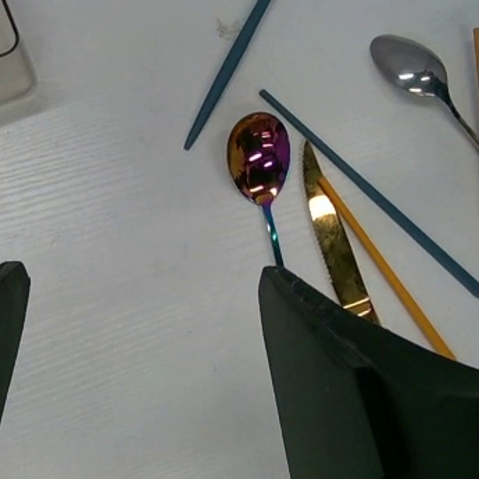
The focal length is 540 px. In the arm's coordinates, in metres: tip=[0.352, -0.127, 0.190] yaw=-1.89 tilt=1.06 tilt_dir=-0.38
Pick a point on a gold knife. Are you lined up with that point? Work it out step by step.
Gold knife: at (335, 247)
Where the gripper would land if it went straight down: (124, 295)
Gap right in the image ≈ 0.127 m
Gap up in the image ≈ 0.028 m
Image right, in the arm's axes = (cos(yaw), sin(yaw)) = (cos(-1.89), sin(-1.89)) = (-0.314, -0.949)
Image up, in the arm's axes = (-sin(yaw), cos(yaw)) = (0.949, -0.314)
Move = gap right * image right + gap up * image up = 0.127 * (-0.314, -0.949) + 0.028 * (0.949, -0.314) = (-0.013, -0.129) m
New position = tip + move = (0.352, -0.127) + (-0.013, -0.129) = (0.339, -0.256) m
Length of the move = sqrt((-0.013)^2 + (-0.129)^2) = 0.130 m
Lined up (within 0.02 m)? 0.130 >= 0.02, so no
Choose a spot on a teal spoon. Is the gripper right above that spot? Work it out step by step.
Teal spoon: at (251, 11)
Where the gripper would land if it went straight down: (124, 295)
Gap right in the image ≈ 0.077 m
Gap up in the image ≈ 0.177 m
Image right, in the arm's axes = (cos(yaw), sin(yaw)) = (cos(-1.89), sin(-1.89)) = (-0.314, -0.949)
Image up, in the arm's axes = (-sin(yaw), cos(yaw)) = (0.949, -0.314)
Move = gap right * image right + gap up * image up = 0.077 * (-0.314, -0.949) + 0.177 * (0.949, -0.314) = (0.144, -0.129) m
New position = tip + move = (0.352, -0.127) + (0.144, -0.129) = (0.496, -0.256) m
Length of the move = sqrt(0.144^2 + (-0.129)^2) = 0.193 m
Lined up (within 0.02 m)? 0.193 >= 0.02, so no
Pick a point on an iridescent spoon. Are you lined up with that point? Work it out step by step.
Iridescent spoon: at (258, 157)
Where the gripper would land if it went straight down: (124, 295)
Gap right in the image ≈ 0.075 m
Gap up in the image ≈ 0.077 m
Image right, in the arm's axes = (cos(yaw), sin(yaw)) = (cos(-1.89), sin(-1.89)) = (-0.314, -0.949)
Image up, in the arm's axes = (-sin(yaw), cos(yaw)) = (0.949, -0.314)
Move = gap right * image right + gap up * image up = 0.075 * (-0.314, -0.949) + 0.077 * (0.949, -0.314) = (0.050, -0.095) m
New position = tip + move = (0.352, -0.127) + (0.050, -0.095) = (0.402, -0.222) m
Length of the move = sqrt(0.050^2 + (-0.095)^2) = 0.107 m
Lined up (within 0.02 m)? 0.107 >= 0.02, so no
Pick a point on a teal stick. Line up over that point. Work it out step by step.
Teal stick: at (370, 192)
Where the gripper would land if it went straight down: (124, 295)
Gap right in the image ≈ 0.150 m
Gap up in the image ≈ 0.063 m
Image right, in the arm's axes = (cos(yaw), sin(yaw)) = (cos(-1.89), sin(-1.89)) = (-0.314, -0.949)
Image up, in the arm's axes = (-sin(yaw), cos(yaw)) = (0.949, -0.314)
Move = gap right * image right + gap up * image up = 0.150 * (-0.314, -0.949) + 0.063 * (0.949, -0.314) = (0.013, -0.162) m
New position = tip + move = (0.352, -0.127) + (0.013, -0.162) = (0.365, -0.289) m
Length of the move = sqrt(0.013^2 + (-0.162)^2) = 0.163 m
Lined up already (within 0.02 m)? 0.163 >= 0.02, so no
